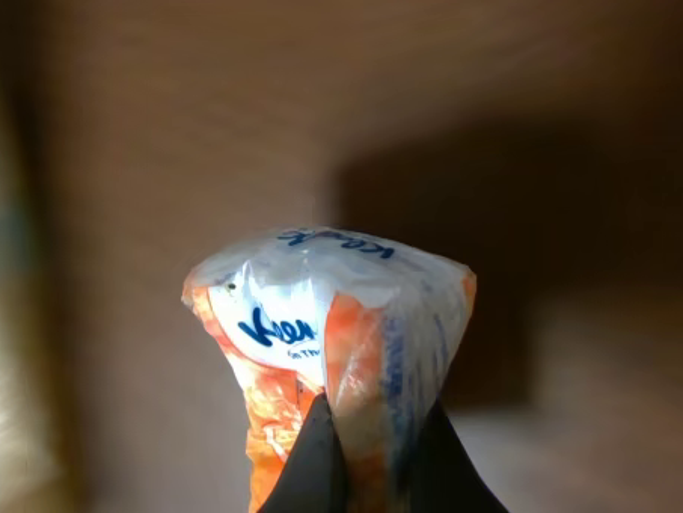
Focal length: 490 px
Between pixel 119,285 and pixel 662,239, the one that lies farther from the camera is pixel 119,285.
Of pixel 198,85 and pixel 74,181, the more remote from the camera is pixel 74,181.
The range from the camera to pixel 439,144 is 11 centimeters.
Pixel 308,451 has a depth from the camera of 7 centimeters.
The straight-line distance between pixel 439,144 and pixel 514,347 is 5 centimeters.
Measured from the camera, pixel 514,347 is 11 centimeters away.
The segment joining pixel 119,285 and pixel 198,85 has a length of 7 centimeters.
